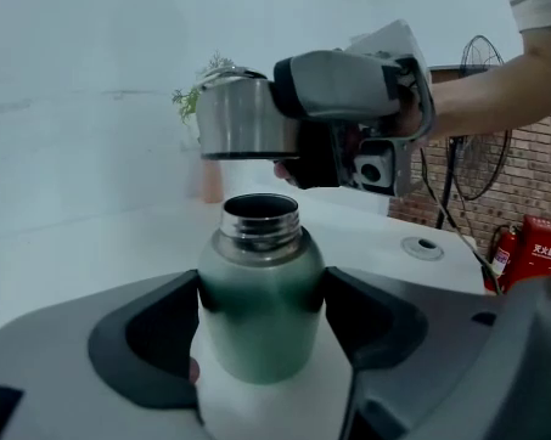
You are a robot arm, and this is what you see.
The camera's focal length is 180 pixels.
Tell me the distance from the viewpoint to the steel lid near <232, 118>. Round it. It's about 5 cm away.
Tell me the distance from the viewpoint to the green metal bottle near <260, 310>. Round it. It's about 10 cm away.
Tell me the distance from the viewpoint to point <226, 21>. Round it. It's about 35 cm away.
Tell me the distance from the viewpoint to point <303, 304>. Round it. It's about 10 cm away.
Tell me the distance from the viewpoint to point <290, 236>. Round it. It's about 9 cm away.
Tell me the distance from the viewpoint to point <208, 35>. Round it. It's about 34 cm away.
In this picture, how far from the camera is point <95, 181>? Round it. Somewhere near 30 cm.
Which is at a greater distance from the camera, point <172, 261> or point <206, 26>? Point <206, 26>, it's more distant.
